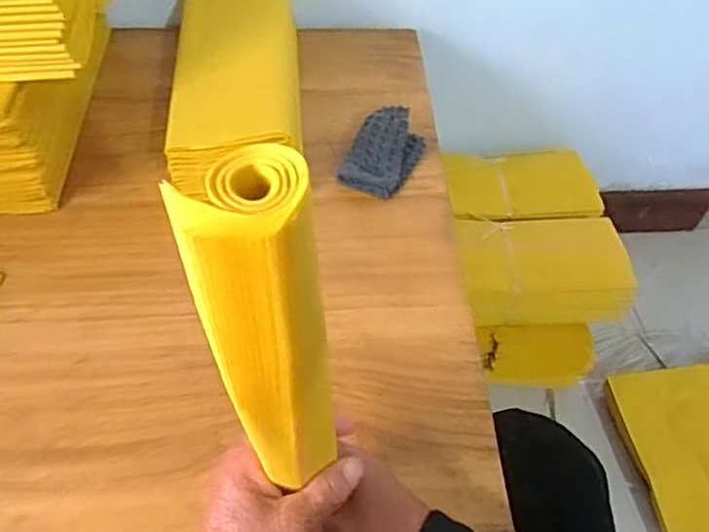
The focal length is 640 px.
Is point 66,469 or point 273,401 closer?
point 273,401

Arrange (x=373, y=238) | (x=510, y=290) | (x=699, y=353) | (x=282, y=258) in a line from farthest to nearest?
(x=699, y=353) → (x=510, y=290) → (x=373, y=238) → (x=282, y=258)

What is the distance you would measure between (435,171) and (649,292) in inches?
30.02

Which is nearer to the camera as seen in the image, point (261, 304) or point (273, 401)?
point (261, 304)

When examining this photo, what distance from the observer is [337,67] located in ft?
2.602

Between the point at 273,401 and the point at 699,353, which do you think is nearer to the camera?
the point at 273,401

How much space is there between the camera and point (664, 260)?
4.001ft

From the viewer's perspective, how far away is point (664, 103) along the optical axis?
3.776ft

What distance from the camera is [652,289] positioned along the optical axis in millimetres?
1243

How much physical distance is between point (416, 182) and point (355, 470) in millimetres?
373

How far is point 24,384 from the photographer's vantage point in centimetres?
52.7

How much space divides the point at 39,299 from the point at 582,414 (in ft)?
2.719

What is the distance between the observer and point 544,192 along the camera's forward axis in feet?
3.274

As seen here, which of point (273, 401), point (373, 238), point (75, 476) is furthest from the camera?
point (373, 238)

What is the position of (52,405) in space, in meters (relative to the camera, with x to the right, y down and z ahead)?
(-0.245, 0.113, 0.518)

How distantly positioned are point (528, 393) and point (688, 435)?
0.232 metres

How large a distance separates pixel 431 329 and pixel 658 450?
1.842 ft

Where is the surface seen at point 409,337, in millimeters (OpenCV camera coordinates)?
(48, 63, 563)

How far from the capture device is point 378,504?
39.1 cm

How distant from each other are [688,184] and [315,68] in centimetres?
77.8

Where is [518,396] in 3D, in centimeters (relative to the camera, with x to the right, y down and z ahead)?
(26.1, 20.7, 101.8)

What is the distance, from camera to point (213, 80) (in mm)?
654

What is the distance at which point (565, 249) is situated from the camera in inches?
33.25
